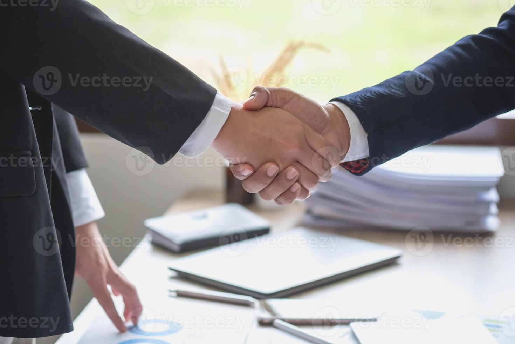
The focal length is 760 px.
the tablet computer seen at (282, 262) observed depth = 1092 millimetres
camera depth of the shirt sleeve seen at (207, 127) = 955 millimetres
camera range to the document stack seen at (415, 193) = 1271 millimetres
the pen seen at (217, 296) depth value = 993 millimetres
distance from camera to the spot at (52, 70) = 849 millimetres
camera range to the spot at (179, 101) = 905 millimetres
the spot at (453, 218) depth value = 1259 millimetres
